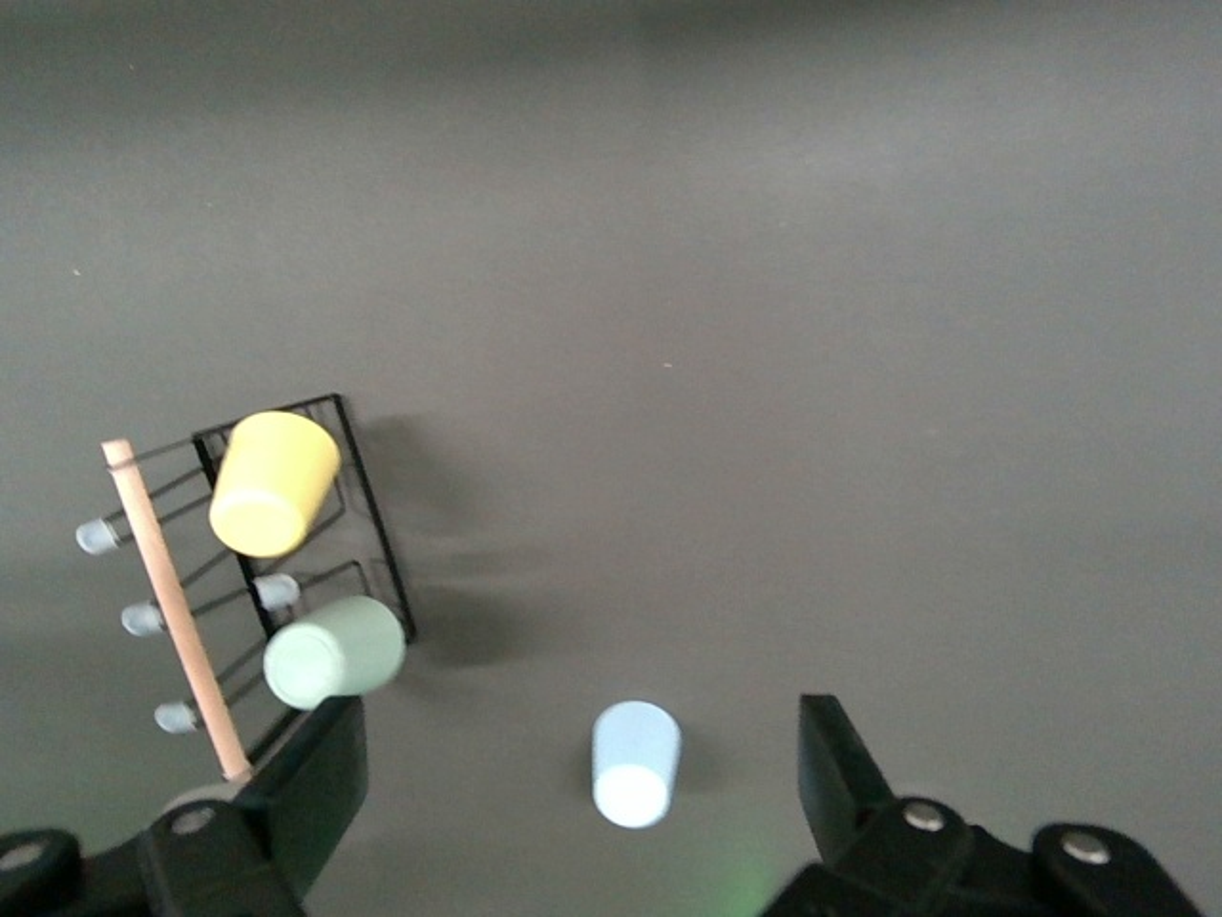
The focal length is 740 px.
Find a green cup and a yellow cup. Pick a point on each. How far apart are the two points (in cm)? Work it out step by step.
Green cup: at (335, 652), depth ≈ 49.9 cm
Yellow cup: at (273, 482), depth ≈ 48.1 cm
Difference across the image ≈ 12.0 cm
Depth difference = 49.9 - 48.1 = 1.8 cm
Total distance = √(difference across the image² + depth difference²) = √(12.0² + 1.8²) = 12.1 cm
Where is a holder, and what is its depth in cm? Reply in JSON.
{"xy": [369, 512], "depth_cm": 63.6}
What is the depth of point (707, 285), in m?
0.575
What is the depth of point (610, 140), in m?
0.555
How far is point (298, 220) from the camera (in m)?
0.583
